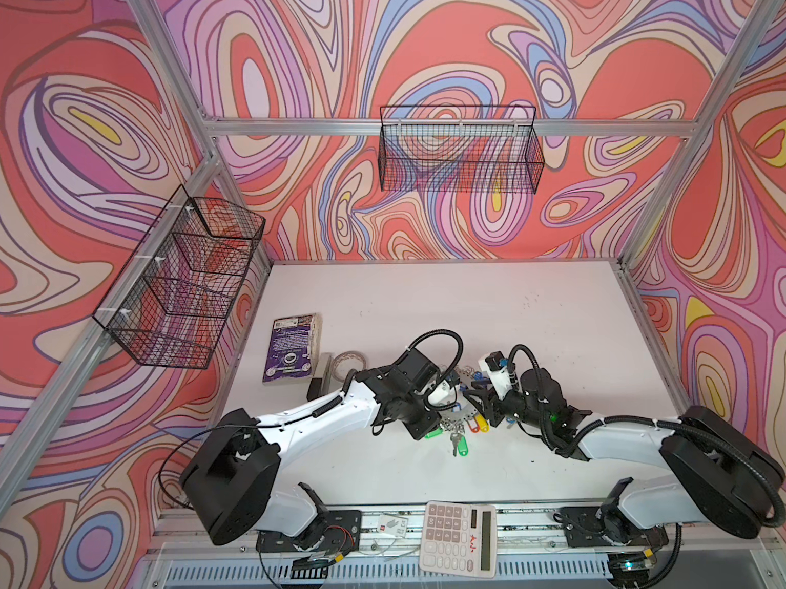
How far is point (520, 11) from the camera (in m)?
0.78
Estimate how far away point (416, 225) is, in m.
1.18
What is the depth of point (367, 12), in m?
0.77
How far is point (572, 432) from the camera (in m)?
0.65
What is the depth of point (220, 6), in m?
0.75
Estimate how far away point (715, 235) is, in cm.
89.2
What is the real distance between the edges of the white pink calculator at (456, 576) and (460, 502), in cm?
12.0
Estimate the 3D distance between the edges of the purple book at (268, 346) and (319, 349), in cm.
14.0
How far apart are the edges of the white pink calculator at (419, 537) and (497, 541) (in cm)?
15.0
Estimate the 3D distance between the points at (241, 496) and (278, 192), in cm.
88.0
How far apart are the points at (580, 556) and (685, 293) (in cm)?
69.0
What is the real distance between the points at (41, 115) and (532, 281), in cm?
115.0
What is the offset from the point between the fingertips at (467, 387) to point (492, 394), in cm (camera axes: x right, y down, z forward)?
4.2, -0.8, -8.8
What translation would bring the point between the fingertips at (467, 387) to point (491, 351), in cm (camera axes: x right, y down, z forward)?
4.2, -9.4, -7.7
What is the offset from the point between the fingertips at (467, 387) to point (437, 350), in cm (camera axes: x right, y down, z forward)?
-6.9, -10.5, -13.2
